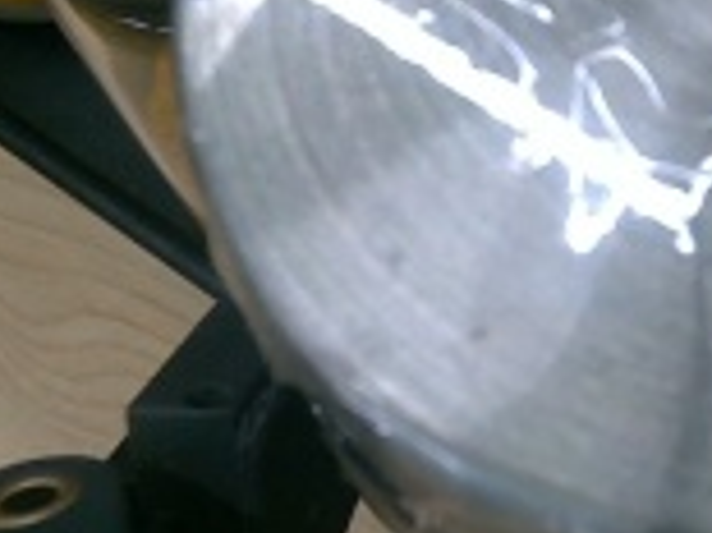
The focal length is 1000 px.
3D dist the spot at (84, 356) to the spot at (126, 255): 2.8 cm
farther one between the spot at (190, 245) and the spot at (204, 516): The spot at (190, 245)
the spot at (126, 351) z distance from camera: 25.7 cm
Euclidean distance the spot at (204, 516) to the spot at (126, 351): 18.7 cm
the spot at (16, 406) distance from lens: 25.6 cm
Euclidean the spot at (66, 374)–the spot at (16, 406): 1.3 cm
